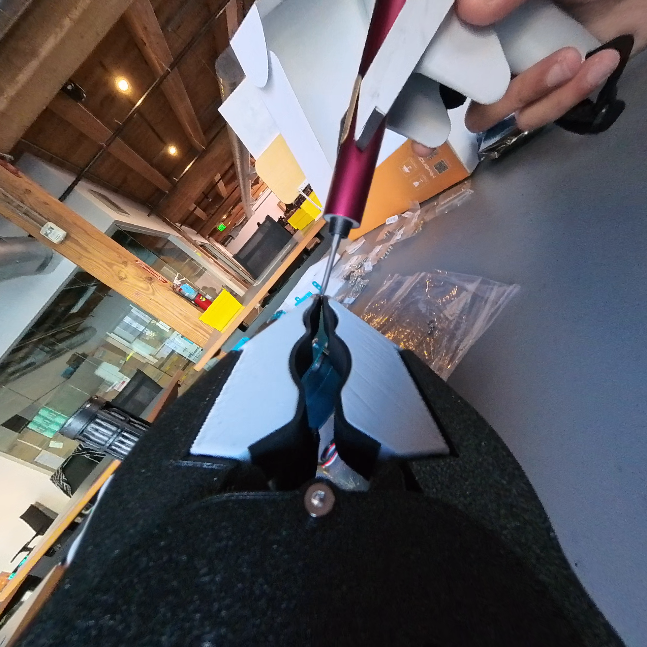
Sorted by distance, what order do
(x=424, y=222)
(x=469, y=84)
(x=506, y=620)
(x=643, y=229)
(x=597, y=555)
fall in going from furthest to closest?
(x=424, y=222) > (x=643, y=229) > (x=469, y=84) > (x=597, y=555) > (x=506, y=620)

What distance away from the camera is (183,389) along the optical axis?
4.07m

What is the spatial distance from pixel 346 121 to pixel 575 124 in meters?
0.16

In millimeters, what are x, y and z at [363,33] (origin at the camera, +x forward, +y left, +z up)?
(530, -79, 567)

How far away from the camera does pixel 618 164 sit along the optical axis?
18.4 cm

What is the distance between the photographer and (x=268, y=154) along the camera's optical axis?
47.72 inches

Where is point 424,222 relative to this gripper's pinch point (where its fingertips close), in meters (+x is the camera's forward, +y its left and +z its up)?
(0.212, -0.136, 0.121)

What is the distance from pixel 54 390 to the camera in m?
3.83

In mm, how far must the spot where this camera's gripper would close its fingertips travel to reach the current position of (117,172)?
6345

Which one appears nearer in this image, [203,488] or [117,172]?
[203,488]

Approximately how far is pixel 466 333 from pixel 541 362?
0.169 feet

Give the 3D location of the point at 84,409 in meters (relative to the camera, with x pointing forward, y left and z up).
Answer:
(0.348, 0.306, -0.110)

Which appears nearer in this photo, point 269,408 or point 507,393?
point 269,408

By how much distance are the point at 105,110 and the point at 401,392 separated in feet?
17.48

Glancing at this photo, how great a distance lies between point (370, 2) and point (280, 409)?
0.76m

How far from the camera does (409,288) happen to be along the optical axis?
0.934ft

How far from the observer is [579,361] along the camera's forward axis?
0.13m

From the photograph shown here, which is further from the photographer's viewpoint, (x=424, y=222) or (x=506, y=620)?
(x=424, y=222)

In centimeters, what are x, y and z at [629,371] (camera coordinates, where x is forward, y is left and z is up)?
(11.2, -12.6, -2.0)

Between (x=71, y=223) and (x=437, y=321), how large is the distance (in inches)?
116.14

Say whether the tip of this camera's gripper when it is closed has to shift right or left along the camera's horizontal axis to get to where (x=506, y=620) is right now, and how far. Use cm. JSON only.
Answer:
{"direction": "right", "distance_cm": 2.6}

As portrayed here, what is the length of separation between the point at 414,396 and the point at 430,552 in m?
0.04

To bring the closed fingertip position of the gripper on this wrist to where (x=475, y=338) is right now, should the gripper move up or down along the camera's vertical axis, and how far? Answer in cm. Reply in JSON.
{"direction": "down", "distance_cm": 2.5}

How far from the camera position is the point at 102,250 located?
2243mm

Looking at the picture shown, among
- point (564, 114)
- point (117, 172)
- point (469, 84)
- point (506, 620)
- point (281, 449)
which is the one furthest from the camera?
point (117, 172)

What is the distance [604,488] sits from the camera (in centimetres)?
9.7

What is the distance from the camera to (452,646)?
0.120 ft
